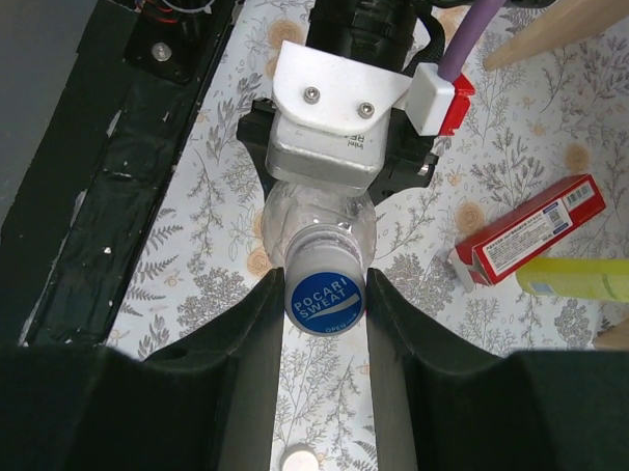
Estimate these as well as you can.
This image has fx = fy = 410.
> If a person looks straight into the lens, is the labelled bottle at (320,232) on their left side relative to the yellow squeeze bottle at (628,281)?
No
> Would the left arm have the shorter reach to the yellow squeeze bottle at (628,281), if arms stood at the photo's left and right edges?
No
